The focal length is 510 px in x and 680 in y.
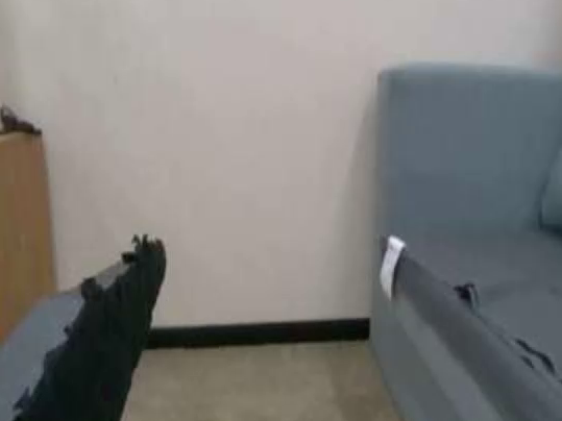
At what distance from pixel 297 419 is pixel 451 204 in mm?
533

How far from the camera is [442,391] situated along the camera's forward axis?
29.97 inches

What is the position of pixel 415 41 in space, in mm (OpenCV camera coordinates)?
(359, -335, 1340)

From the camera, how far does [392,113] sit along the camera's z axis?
1.216 m

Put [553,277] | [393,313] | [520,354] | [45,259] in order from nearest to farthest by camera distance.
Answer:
[520,354] < [553,277] < [393,313] < [45,259]

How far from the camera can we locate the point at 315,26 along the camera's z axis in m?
1.320

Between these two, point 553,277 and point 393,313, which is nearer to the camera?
point 553,277

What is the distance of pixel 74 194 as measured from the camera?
1.321 metres

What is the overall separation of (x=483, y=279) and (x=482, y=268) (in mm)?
66

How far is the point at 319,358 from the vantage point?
132.8 cm

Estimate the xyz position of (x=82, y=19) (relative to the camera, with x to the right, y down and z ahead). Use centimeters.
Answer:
(-46.3, -33.6, 128.2)

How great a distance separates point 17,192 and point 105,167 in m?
0.232

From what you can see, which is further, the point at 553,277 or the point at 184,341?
the point at 184,341

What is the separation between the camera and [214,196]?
134.8cm

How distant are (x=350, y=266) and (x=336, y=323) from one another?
129 mm

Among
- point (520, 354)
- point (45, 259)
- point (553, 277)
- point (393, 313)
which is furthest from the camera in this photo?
point (45, 259)

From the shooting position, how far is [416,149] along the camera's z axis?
1.212 m

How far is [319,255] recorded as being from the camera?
1.390 meters

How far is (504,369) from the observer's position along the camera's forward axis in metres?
0.591

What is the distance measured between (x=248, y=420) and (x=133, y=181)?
0.548 meters

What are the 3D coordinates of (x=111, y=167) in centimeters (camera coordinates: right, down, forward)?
(-41.7, -7.7, 132.0)

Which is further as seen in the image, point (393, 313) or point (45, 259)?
point (45, 259)

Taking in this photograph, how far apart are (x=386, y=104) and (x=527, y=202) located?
0.393 m
